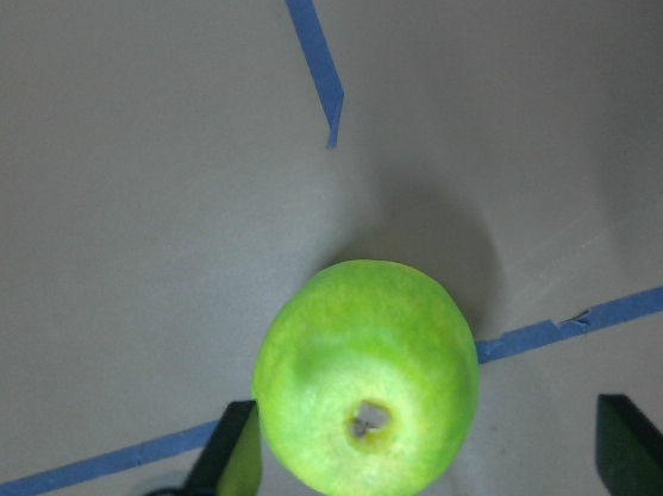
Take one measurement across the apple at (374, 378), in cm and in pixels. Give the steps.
True span ≈ 7.5 cm
Endpoints: (252, 378), (477, 378)
Span in the image = 477 - 252 = 225 px
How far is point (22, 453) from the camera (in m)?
0.256
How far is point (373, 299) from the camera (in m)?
0.176
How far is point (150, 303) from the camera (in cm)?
23.9
